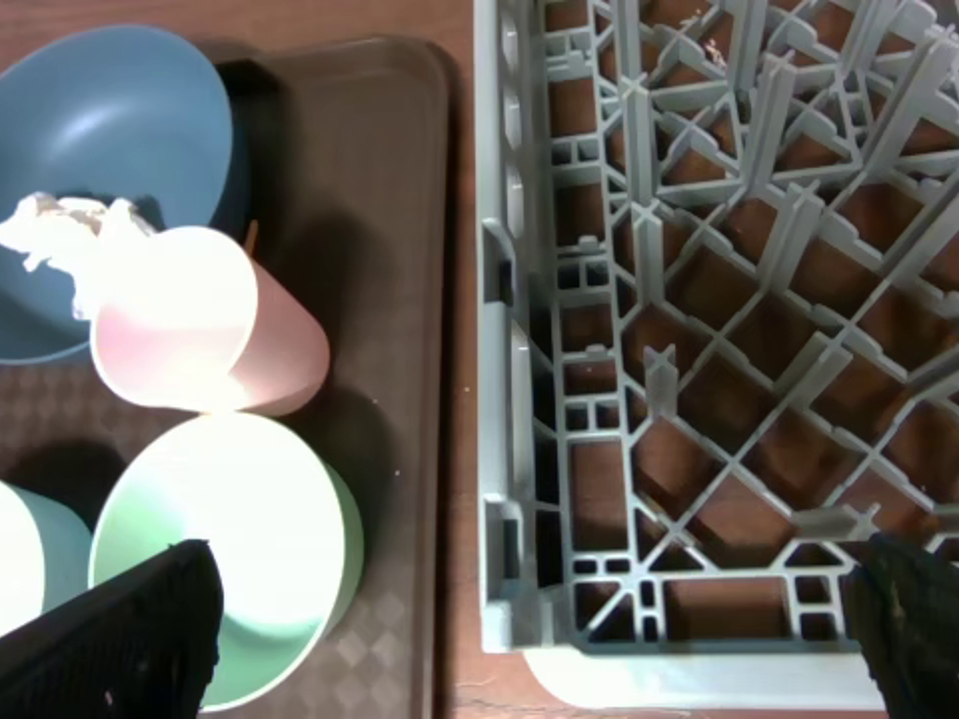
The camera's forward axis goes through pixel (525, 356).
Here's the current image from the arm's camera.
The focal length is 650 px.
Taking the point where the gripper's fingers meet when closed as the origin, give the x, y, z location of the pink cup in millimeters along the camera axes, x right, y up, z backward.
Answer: [-144, 41, -200]
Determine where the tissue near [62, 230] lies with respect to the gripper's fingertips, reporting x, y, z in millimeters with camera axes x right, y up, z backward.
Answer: [-263, 106, -271]
